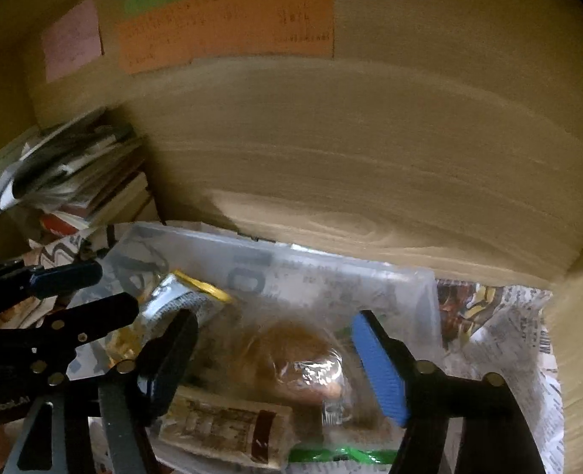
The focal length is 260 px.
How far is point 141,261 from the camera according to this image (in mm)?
224

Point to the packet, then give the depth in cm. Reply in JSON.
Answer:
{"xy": [184, 295], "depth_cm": 17.2}

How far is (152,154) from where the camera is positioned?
0.256 m

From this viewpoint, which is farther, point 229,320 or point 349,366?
point 229,320

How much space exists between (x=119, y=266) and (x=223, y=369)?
0.134 m

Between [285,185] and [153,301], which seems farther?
[285,185]

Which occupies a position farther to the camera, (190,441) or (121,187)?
(121,187)

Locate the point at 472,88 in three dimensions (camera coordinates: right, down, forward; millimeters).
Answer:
(133, -109, 133)

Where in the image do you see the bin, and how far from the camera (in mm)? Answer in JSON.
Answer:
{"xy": [367, 274], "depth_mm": 262}

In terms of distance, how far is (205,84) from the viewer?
191 millimetres

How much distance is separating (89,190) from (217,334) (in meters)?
0.178

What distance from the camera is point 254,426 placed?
11.1 cm

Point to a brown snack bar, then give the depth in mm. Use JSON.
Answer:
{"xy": [222, 431], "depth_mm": 108}

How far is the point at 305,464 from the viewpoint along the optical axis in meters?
0.131

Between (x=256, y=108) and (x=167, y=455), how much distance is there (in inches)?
9.81

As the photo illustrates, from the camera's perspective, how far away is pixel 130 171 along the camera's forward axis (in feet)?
0.756

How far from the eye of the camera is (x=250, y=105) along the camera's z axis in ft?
0.647

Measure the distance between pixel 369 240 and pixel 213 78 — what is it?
0.684 feet

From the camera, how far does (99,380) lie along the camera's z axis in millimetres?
58

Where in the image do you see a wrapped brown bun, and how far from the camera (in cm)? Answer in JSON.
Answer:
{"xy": [299, 359], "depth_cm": 14.3}

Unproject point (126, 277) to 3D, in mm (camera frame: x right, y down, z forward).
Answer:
(-150, 35, 204)
